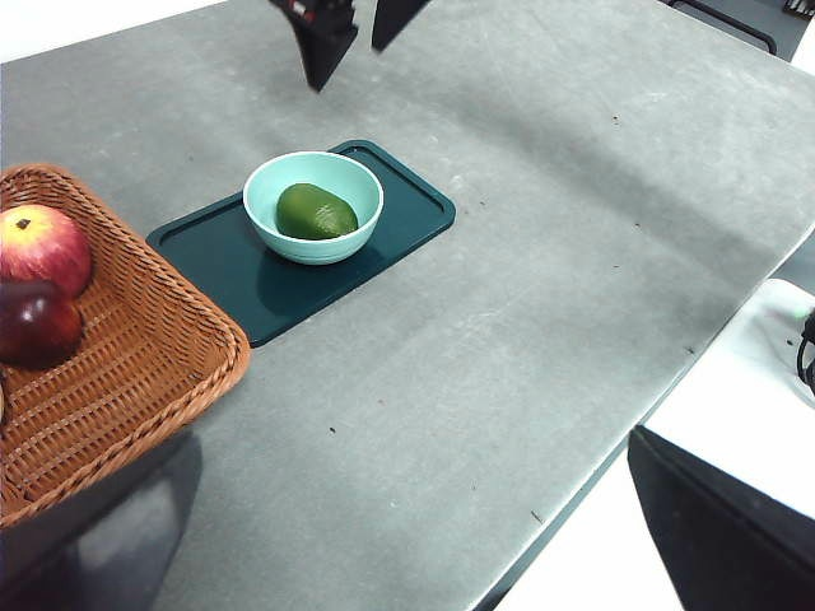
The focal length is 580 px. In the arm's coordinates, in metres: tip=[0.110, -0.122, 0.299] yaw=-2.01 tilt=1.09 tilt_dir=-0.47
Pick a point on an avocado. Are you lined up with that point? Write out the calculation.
Avocado: pixel (312, 213)
Where the gripper would land if lowered straight down: below the picture
Error right in the picture ≈ -0.079 m
Error up in the picture ≈ 0.340 m
Picture right, in the arm's axes = (cos(yaw), sin(yaw)) = (cos(-2.01), sin(-2.01)) = (-0.425, -0.905)
Picture up, in the arm's axes = (-sin(yaw), cos(yaw)) = (0.905, -0.425)
Move = error right · picture right + error up · picture up = -0.079 · (-0.425, -0.905) + 0.340 · (0.905, -0.425) = (0.341, -0.073) m
Target = tip + move = (0.110, -0.122) + (0.341, -0.073) = (0.451, -0.195) m
Distance to move = √(0.341² + (-0.073)²) = 0.349 m
Lined up (within 0.02 m)? 0.349 ≥ 0.02, so no
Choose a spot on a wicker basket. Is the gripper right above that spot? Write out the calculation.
Wicker basket: pixel (162, 353)
Where the gripper would land if lowered straight down: below the picture
Error right in the picture ≈ -0.183 m
Error up in the picture ≈ 0.215 m
Picture right, in the arm's axes = (cos(yaw), sin(yaw)) = (cos(-2.01), sin(-2.01)) = (-0.425, -0.905)
Picture up, in the arm's axes = (-sin(yaw), cos(yaw)) = (0.905, -0.425)
Move = error right · picture right + error up · picture up = -0.183 · (-0.425, -0.905) + 0.215 · (0.905, -0.425) = (0.272, 0.074) m
Target = tip + move = (0.110, -0.122) + (0.272, 0.074) = (0.382, -0.048) m
Distance to move = √(0.272² + 0.074²) = 0.282 m
Lined up (within 0.02 m)? 0.282 ≥ 0.02, so no
